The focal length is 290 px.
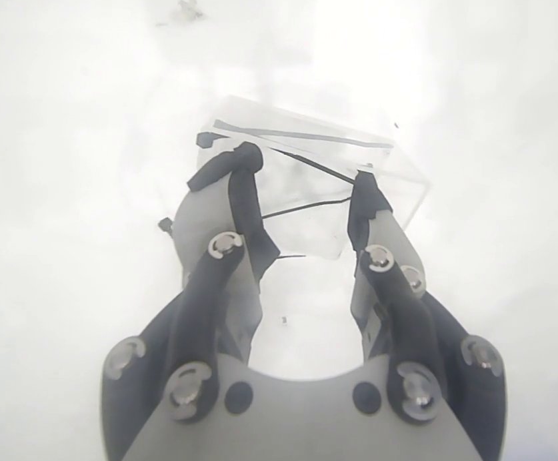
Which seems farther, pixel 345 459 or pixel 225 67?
pixel 225 67

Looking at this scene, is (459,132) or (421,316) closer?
(421,316)

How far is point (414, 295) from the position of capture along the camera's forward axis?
0.083 metres

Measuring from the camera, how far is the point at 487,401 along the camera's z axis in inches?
2.61

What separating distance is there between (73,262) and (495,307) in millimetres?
305

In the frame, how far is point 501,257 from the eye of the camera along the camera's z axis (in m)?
0.200

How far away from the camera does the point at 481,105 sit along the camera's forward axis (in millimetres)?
134

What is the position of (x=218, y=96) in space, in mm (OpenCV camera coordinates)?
(-28, -65, 137)

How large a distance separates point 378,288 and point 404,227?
0.381 ft

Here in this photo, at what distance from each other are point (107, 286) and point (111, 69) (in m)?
0.144

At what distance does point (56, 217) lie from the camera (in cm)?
18.4

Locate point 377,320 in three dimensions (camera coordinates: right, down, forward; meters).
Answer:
(0.027, 0.024, 0.083)

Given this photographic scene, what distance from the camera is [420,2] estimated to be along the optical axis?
108mm

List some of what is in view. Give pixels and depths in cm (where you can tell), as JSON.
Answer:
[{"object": "small clear plastic box", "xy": [394, 168]}, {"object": "small scrap", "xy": [186, 13], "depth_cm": 11.6}]

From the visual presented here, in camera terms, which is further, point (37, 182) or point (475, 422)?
point (37, 182)

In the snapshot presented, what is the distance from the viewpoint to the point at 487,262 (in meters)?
0.203

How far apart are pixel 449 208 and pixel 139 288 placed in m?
0.211

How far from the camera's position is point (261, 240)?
107 mm
